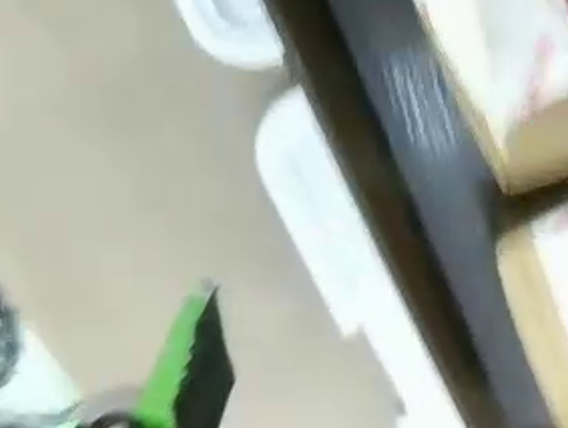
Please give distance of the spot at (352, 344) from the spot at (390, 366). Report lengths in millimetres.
34
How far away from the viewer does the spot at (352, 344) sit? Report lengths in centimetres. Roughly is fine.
56
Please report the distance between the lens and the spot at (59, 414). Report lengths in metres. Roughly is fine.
0.80
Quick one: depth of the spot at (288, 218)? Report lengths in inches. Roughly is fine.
19
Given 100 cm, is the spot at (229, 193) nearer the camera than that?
Yes
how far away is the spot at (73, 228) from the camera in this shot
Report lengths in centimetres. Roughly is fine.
53
